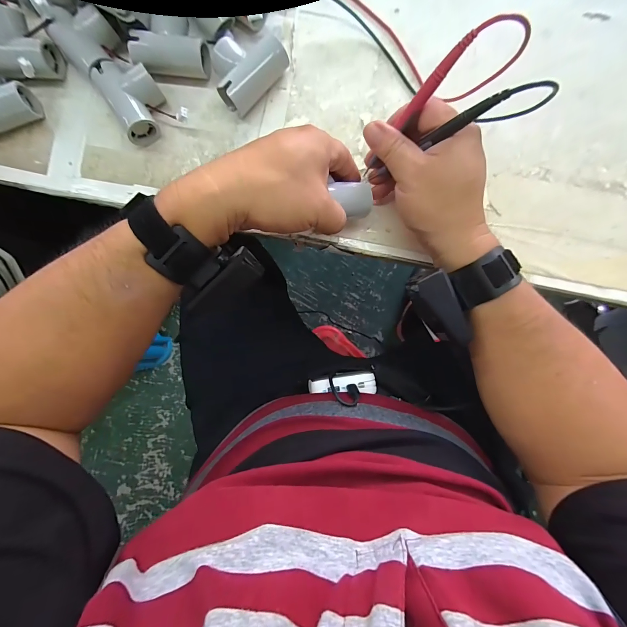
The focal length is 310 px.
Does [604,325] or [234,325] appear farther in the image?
[604,325]

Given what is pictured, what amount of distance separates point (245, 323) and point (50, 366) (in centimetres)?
30.6

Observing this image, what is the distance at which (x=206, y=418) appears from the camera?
432mm

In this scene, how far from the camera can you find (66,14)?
315mm

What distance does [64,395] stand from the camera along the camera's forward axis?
20.0cm

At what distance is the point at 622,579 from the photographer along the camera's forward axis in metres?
0.182

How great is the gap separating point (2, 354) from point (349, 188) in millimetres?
273

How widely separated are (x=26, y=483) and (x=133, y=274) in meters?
0.128

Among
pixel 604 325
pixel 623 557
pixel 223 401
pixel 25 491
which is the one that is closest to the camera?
pixel 25 491

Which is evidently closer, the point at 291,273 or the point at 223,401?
the point at 223,401

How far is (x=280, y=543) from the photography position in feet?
0.583

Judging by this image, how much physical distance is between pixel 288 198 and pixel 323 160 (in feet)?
0.145

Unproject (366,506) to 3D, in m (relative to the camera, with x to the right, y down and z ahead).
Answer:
(0.035, 0.127, 0.203)

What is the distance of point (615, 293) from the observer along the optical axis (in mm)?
308

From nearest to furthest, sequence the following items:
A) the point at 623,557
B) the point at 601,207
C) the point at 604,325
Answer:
the point at 623,557 → the point at 601,207 → the point at 604,325

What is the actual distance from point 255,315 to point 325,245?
0.215 meters

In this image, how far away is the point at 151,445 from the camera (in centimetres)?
107.3

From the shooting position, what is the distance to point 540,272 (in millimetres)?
313

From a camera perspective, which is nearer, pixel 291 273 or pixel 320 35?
pixel 320 35

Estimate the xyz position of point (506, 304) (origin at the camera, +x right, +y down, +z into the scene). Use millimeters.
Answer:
(159, -7, 253)

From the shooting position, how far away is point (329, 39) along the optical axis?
329 millimetres

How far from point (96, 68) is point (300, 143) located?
26.0 cm

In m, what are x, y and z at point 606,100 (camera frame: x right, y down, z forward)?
(0.304, -0.221, 0.319)
